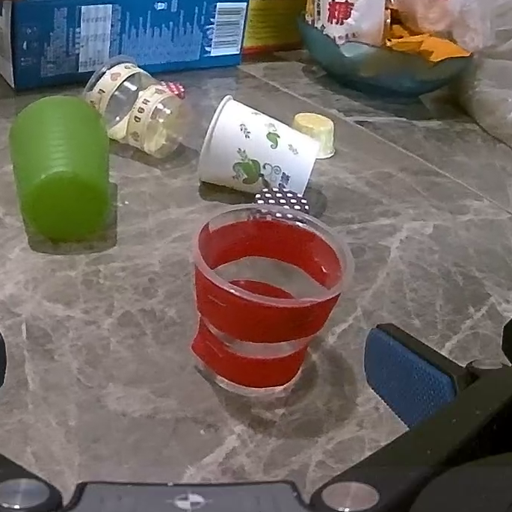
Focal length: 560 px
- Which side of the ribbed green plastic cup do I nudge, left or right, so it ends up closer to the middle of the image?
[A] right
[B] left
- [B] left
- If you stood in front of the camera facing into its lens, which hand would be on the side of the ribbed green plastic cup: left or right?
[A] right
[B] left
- [A] right
